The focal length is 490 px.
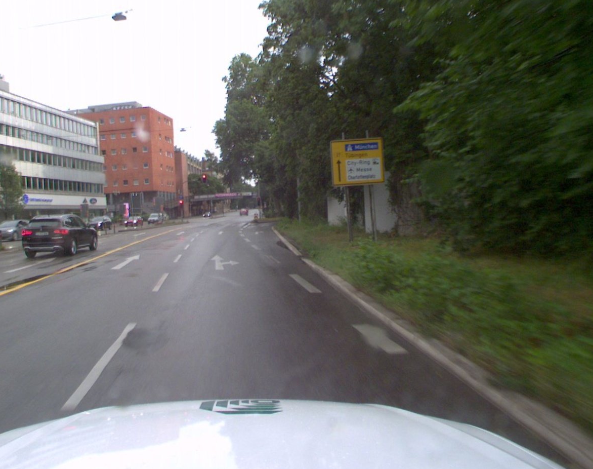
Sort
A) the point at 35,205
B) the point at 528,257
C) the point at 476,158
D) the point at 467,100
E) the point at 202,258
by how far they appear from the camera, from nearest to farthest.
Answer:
the point at 467,100, the point at 476,158, the point at 528,257, the point at 202,258, the point at 35,205

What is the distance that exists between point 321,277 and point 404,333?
5.61 m

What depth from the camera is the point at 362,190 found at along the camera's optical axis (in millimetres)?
26387

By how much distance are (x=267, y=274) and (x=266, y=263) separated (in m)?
2.88

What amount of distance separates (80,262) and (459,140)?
38.3ft

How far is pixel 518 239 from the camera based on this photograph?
10.5m

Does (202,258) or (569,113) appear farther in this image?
(202,258)

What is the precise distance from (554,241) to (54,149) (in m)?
67.6

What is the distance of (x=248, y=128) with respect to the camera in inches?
3018

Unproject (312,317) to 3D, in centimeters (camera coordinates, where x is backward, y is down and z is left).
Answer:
(-760, 123, -17)

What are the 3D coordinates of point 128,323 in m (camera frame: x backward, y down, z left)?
(-6.67, 1.23, 2.39)

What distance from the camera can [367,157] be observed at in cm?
1654

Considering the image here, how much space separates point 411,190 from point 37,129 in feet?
212

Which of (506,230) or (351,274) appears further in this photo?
(506,230)

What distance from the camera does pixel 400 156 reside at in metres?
17.8

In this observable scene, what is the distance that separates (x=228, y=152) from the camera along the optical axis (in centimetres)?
7736

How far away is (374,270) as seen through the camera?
8480mm

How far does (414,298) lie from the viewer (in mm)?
6682

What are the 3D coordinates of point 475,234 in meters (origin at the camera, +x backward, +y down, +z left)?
(-11.97, -0.02, -4.00)

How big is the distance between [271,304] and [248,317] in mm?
1053

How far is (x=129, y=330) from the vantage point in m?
6.30

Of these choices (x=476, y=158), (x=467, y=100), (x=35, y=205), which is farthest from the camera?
(x=35, y=205)

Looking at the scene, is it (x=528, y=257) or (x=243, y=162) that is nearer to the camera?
(x=528, y=257)
